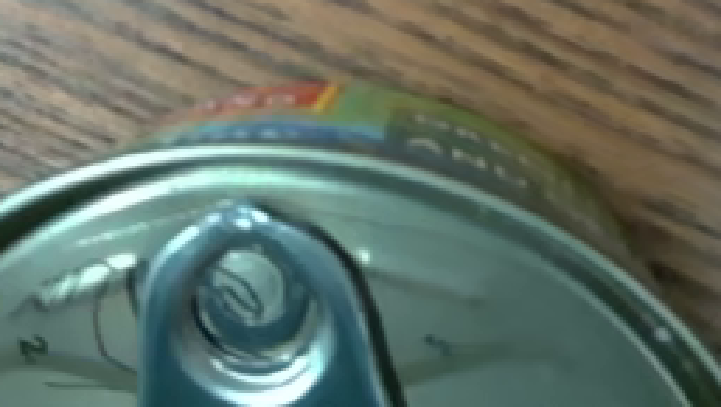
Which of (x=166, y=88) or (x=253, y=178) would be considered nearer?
(x=253, y=178)

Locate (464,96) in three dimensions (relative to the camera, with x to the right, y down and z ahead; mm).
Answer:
(10, -10, 88)

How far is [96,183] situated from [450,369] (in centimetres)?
3.2

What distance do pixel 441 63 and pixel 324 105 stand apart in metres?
0.014

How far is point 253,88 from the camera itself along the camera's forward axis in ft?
0.292

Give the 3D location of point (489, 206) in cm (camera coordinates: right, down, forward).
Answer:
(1.0, 0.0, 7.1)

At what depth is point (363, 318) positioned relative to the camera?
7.2cm

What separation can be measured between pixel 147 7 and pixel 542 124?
0.132 feet

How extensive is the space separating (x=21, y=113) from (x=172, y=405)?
1.47 inches

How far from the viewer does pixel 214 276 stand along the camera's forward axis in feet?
0.237

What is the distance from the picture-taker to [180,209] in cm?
7.1

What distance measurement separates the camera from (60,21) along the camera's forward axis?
0.090 metres

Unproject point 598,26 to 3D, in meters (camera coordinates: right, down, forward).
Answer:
(0.022, -0.017, 0.085)

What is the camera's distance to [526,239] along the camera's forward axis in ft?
0.234

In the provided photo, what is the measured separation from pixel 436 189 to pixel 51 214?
0.030 metres

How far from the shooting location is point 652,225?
3.55 inches

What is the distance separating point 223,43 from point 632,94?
0.040 metres

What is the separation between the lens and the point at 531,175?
0.083 meters

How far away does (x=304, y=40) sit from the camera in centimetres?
8.8
